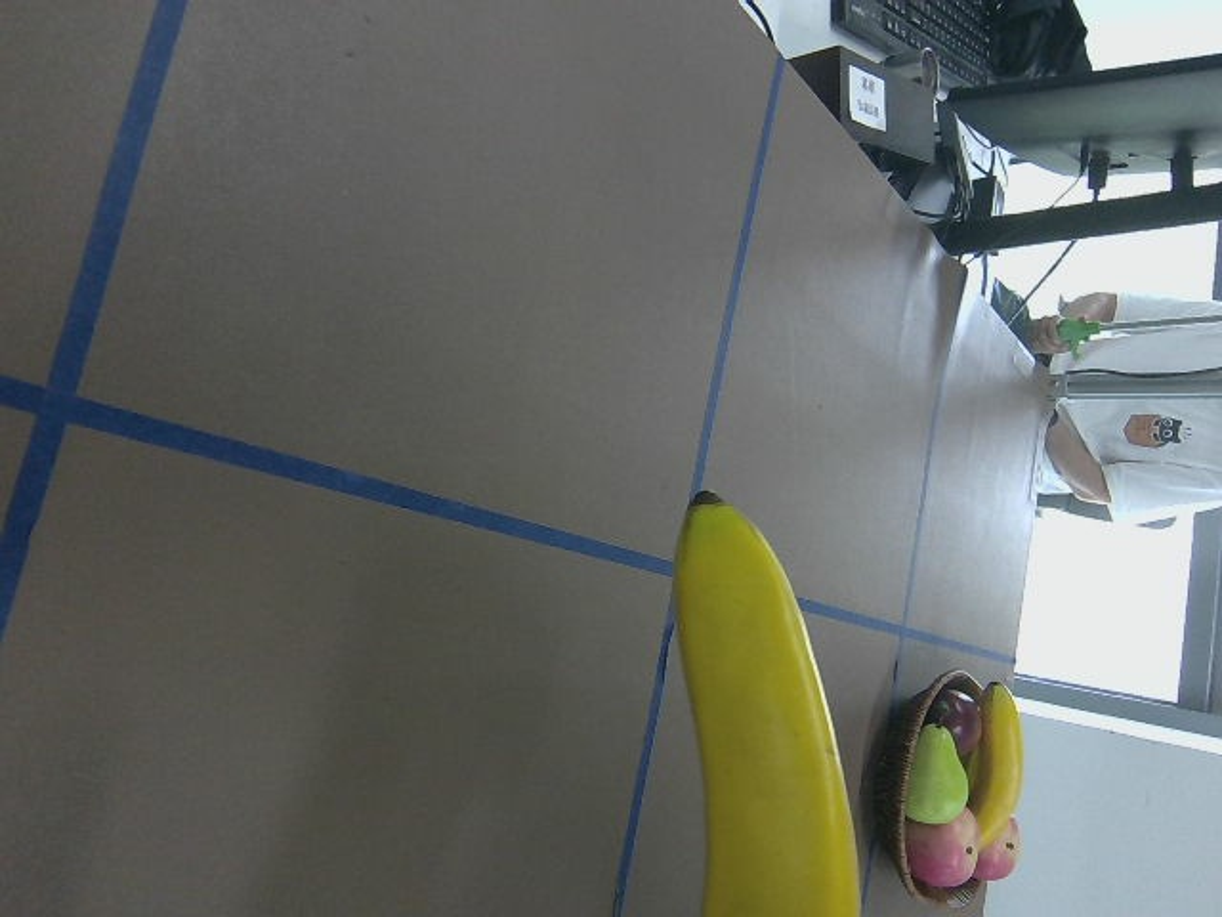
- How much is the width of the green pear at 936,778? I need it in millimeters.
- 55 millimeters.
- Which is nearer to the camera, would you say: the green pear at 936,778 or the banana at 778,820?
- The banana.
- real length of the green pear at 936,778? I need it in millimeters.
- 88 millimeters.
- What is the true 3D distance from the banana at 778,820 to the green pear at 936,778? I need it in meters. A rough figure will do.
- 0.71 meters.
